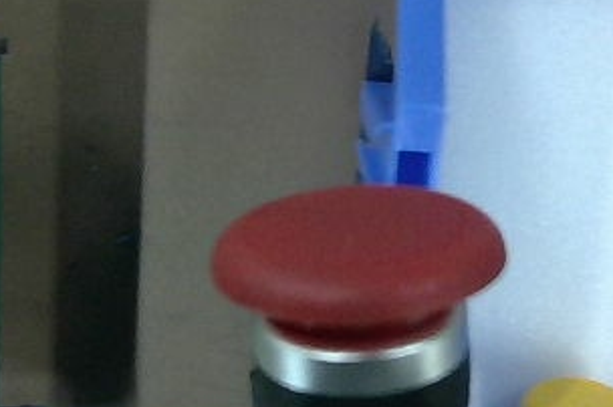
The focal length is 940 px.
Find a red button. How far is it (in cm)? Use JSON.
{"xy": [355, 256], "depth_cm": 12.9}
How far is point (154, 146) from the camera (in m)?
0.36
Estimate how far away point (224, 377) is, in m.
0.38
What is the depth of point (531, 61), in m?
0.33
